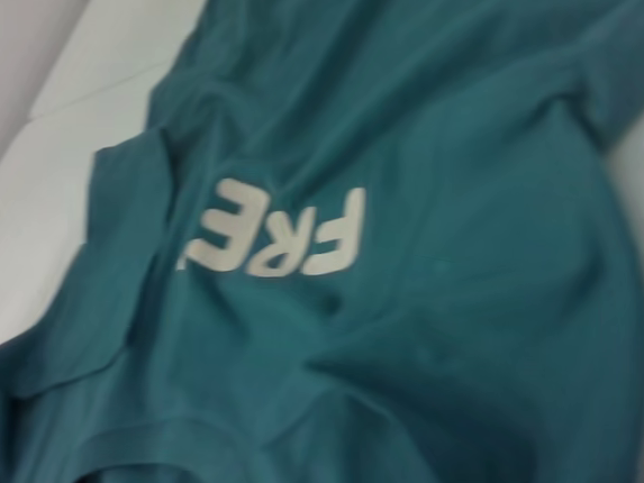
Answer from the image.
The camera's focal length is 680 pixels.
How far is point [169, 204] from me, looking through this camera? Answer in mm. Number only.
493

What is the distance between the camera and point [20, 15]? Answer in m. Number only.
0.928

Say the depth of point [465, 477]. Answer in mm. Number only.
235

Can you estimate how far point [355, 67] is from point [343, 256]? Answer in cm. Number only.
13.8

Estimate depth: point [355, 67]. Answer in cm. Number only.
42.1

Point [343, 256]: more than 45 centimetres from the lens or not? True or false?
False

